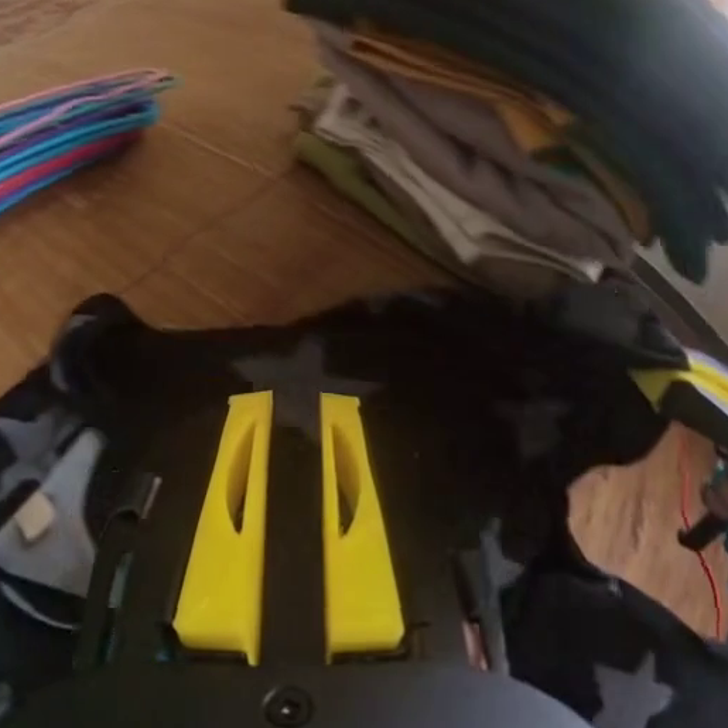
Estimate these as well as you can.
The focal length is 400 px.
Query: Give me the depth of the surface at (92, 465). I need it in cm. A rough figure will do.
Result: 19 cm
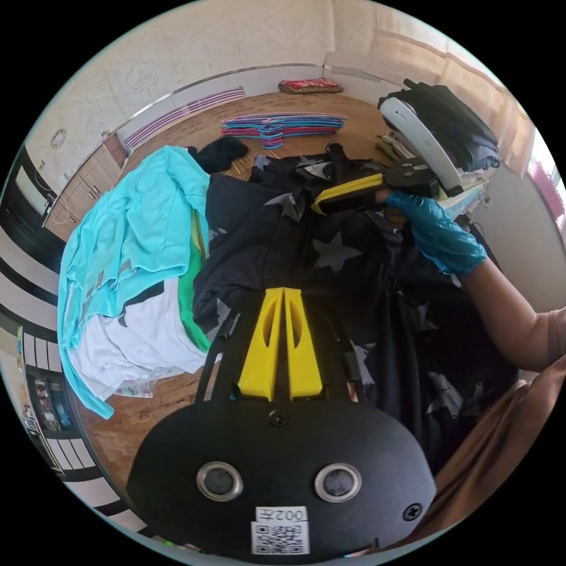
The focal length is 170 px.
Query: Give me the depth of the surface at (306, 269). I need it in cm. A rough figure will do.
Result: 25 cm
